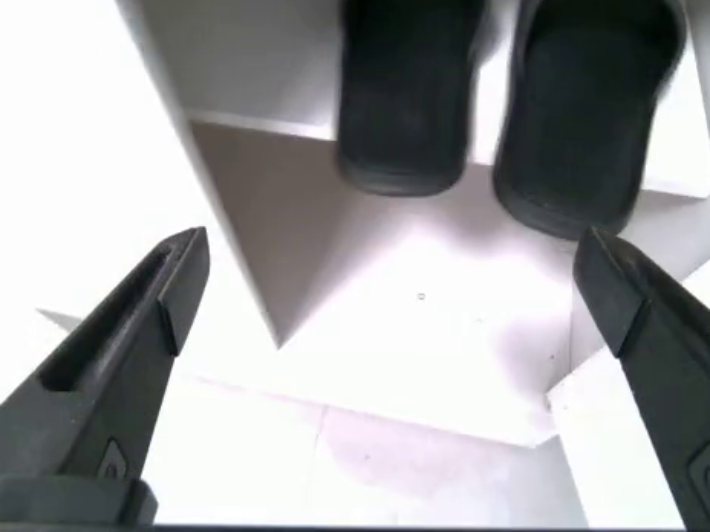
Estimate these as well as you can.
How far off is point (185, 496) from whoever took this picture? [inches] 19.0 inches
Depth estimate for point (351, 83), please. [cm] 29.2 centimetres
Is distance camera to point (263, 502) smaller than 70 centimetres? yes
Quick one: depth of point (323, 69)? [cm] 30.4 centimetres
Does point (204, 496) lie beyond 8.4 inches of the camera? yes
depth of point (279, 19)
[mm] 320 millimetres
